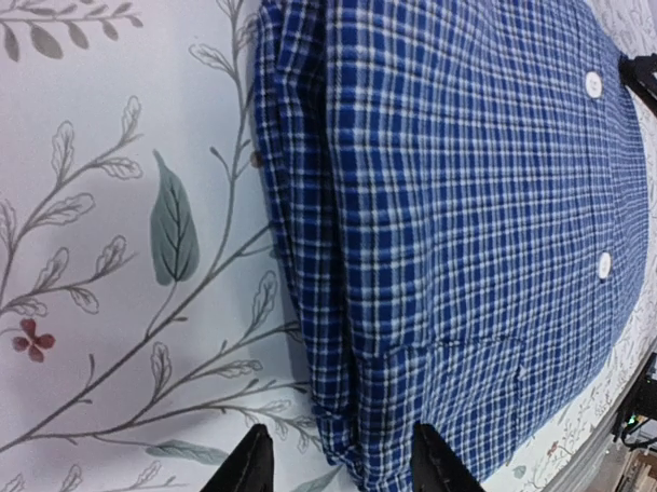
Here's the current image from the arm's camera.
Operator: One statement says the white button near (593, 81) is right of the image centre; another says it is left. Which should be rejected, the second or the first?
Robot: the second
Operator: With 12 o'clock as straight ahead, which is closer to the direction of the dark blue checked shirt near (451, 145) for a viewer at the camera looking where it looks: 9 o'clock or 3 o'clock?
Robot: 3 o'clock
